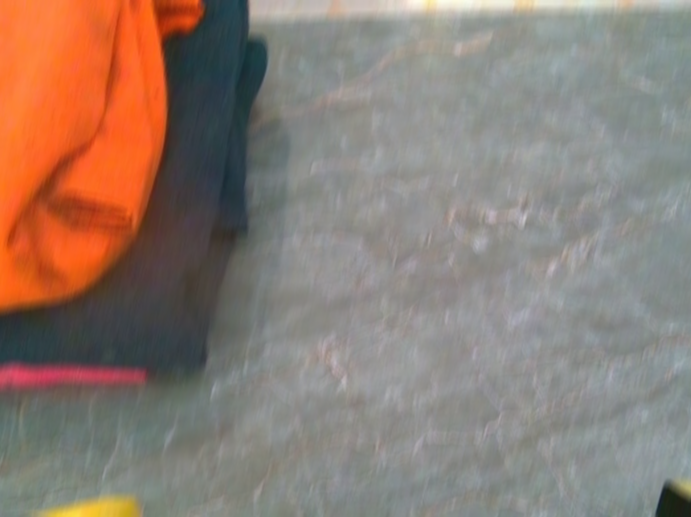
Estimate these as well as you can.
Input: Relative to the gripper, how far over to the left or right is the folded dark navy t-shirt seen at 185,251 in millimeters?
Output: Left by 74 mm.
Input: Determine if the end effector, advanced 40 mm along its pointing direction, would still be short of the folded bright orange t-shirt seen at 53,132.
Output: Yes.
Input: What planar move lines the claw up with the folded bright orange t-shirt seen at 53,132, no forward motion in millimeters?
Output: Left by 101 mm, up by 55 mm.
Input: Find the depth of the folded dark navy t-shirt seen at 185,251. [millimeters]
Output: 180 mm.
